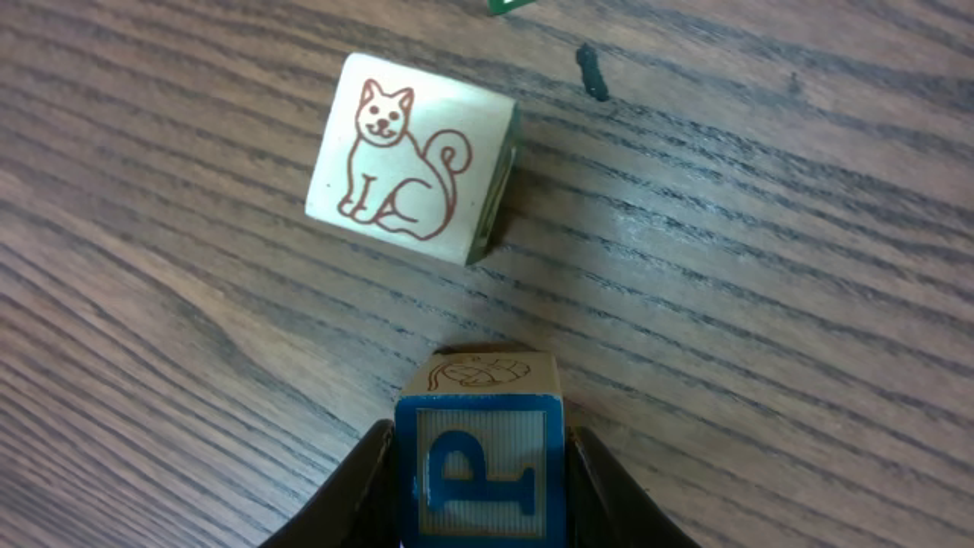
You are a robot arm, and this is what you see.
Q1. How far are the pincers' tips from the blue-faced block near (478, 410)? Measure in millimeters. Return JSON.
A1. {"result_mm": 15}

